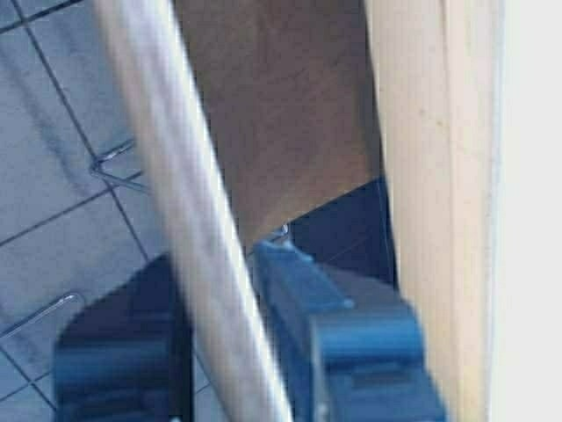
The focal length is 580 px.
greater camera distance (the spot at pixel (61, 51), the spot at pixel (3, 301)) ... The spot at pixel (3, 301)
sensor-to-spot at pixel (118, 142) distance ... 0.877 m
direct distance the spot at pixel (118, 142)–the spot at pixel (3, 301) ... 0.305 m
